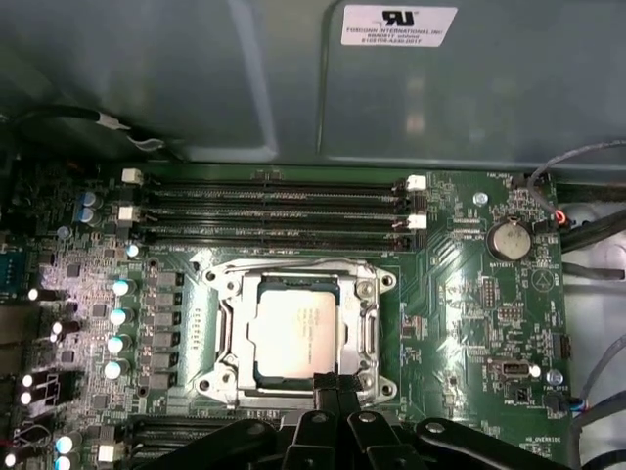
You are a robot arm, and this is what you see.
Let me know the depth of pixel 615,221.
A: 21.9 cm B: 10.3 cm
A: 21.9 cm
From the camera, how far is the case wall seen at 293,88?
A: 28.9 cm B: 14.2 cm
B: 14.2 cm
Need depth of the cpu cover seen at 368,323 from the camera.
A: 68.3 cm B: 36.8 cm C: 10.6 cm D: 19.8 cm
D: 19.8 cm
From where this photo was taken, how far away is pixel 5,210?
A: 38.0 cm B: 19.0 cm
B: 19.0 cm
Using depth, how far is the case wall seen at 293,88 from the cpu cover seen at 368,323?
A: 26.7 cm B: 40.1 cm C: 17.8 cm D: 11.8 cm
D: 11.8 cm
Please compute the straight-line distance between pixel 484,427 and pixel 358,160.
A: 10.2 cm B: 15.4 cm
B: 15.4 cm
